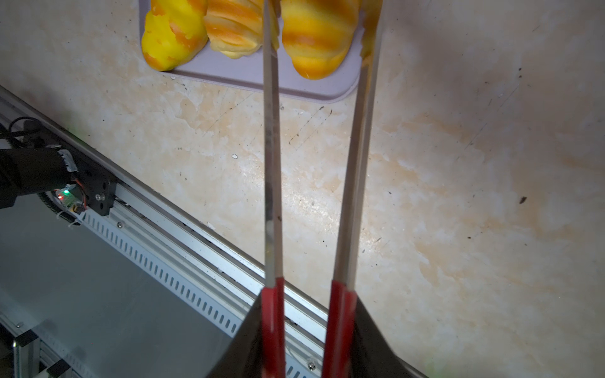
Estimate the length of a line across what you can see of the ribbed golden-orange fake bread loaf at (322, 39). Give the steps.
True size ≈ 5.9 cm
Endpoints: (282, 39), (351, 39)
Size in the image = 351 - 282 = 69 px
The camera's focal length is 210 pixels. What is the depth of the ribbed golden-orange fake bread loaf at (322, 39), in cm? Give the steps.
Distance from the camera = focal length × true size / size in the image = 210 × 5.9 / 69 = 18.0 cm
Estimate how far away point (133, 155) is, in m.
0.310
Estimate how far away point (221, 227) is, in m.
0.289
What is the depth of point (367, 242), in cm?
23.5
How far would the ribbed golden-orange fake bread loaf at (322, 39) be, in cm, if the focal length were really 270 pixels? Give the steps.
Distance from the camera = focal length × true size / size in the image = 270 × 5.9 / 69 = 23.1 cm
